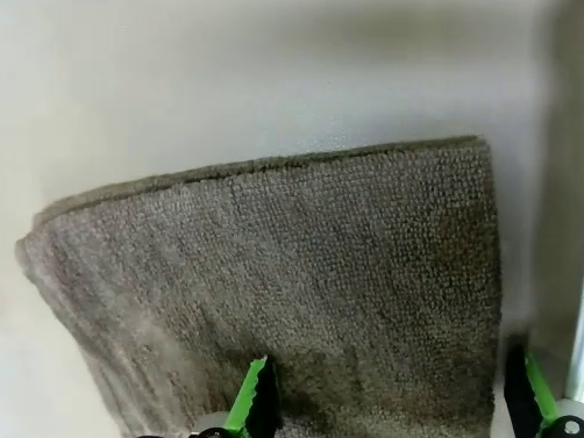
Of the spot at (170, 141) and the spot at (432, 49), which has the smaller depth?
The spot at (432, 49) is closer.
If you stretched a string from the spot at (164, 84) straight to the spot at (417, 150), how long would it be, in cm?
8.0cm
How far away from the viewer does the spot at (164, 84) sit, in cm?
It's about 12.8cm away.
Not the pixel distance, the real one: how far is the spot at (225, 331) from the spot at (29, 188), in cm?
About 10.0cm.
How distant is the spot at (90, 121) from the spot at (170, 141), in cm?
Somewhere around 3.4cm.
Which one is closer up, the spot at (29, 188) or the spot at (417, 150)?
The spot at (417, 150).
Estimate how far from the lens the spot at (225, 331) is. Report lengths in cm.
The depth is 13.8cm.
